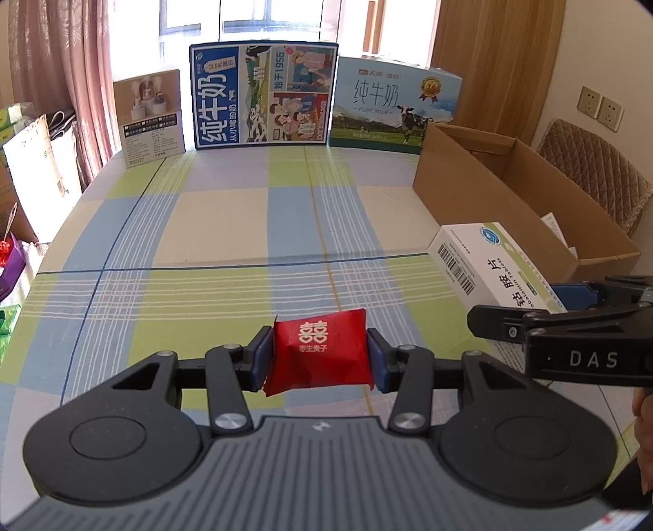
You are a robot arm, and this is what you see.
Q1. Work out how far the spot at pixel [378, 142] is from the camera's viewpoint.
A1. 24.4in

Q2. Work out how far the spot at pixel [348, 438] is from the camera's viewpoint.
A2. 2.2in

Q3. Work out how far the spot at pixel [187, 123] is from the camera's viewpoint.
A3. 21.3in

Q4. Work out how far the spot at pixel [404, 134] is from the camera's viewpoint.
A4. 23.9in

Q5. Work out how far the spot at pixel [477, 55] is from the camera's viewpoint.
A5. 23.8in

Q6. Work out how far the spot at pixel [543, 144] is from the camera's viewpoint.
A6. 28.6in

